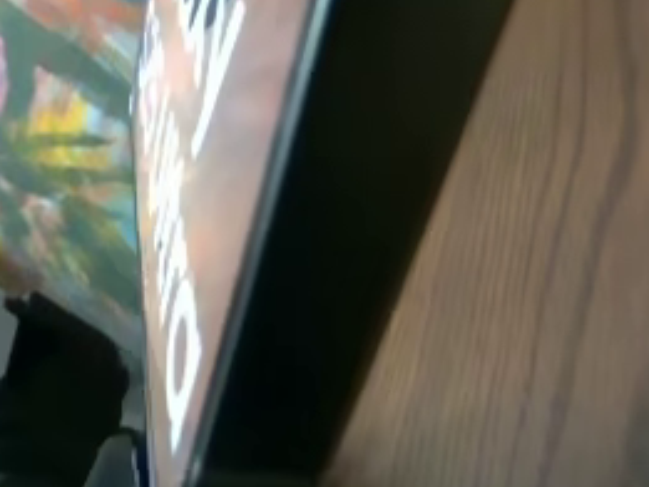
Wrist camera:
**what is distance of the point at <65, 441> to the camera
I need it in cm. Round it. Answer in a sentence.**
From where the picture was taken, the point at <65, 441> is about 33cm away.

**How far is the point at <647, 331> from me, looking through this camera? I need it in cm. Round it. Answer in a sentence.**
The estimated depth of the point at <647, 331> from the camera is 34cm.

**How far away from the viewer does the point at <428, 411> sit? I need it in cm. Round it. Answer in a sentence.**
In camera coordinates, the point at <428, 411> has a depth of 39cm.

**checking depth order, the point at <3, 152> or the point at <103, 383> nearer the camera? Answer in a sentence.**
Between the point at <103, 383> and the point at <3, 152>, the nearer to the camera turns out to be the point at <103, 383>.

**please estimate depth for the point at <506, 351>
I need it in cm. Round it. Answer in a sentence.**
The z-distance from the camera to the point at <506, 351> is 38cm.

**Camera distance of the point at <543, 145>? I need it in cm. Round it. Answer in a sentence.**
The distance between the lens and the point at <543, 145> is 45cm.

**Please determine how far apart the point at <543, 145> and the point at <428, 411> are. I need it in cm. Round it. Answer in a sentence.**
The point at <428, 411> lies at a distance from the point at <543, 145> of about 15cm.

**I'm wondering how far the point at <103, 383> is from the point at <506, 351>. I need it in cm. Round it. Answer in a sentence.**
As the crow flies, the point at <506, 351> to the point at <103, 383> is 18cm.

